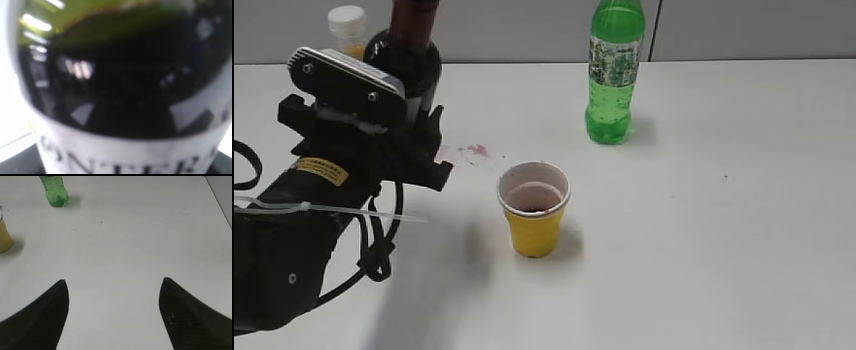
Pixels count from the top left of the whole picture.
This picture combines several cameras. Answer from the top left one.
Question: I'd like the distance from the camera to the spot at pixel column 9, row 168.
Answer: 6.3 centimeters

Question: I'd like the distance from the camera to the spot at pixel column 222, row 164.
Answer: 6.7 centimeters

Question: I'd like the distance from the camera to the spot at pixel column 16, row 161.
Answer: 6.9 centimeters

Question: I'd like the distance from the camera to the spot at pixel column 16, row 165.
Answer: 6.6 centimeters

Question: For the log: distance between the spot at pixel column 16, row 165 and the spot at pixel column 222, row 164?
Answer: 7.6 centimeters

